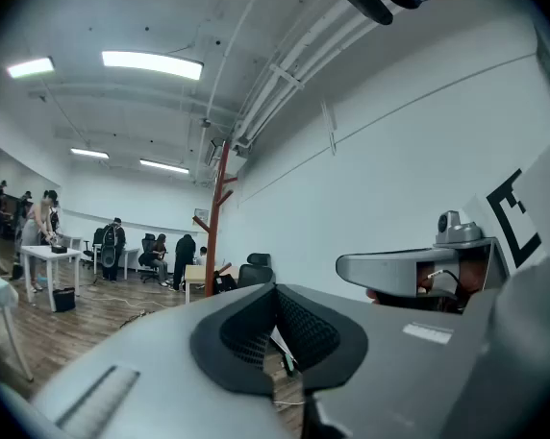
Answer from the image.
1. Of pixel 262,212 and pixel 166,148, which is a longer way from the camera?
Pixel 166,148.
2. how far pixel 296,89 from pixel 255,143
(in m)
1.93 metres.
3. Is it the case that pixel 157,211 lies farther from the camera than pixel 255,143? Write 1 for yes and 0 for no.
1
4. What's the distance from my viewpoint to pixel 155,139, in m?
2.65 metres.
